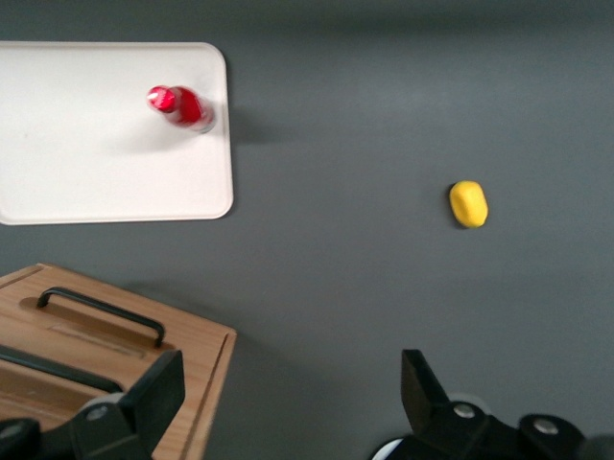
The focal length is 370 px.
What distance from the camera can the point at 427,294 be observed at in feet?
2.18

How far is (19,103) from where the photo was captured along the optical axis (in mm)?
545

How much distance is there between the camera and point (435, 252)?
0.65m

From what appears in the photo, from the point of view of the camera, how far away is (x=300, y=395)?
683 mm

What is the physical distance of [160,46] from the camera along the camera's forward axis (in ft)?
1.79

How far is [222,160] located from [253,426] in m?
0.49

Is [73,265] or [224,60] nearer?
[224,60]

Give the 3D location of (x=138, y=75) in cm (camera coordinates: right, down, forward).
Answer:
(-26.0, -23.4, 55.1)

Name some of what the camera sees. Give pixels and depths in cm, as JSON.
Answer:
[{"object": "cream tray", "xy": [86, 144], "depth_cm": 56.4}]

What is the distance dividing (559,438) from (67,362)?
473mm

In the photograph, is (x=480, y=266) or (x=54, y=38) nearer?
(x=54, y=38)

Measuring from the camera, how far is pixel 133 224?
595mm

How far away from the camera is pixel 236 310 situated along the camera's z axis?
0.64 metres

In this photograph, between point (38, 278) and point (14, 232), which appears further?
point (14, 232)

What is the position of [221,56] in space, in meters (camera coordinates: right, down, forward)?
(-0.136, -0.263, 0.554)

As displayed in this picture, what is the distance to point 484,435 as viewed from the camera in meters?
0.09

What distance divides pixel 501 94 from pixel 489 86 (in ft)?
0.08

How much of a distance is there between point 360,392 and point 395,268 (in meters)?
0.25
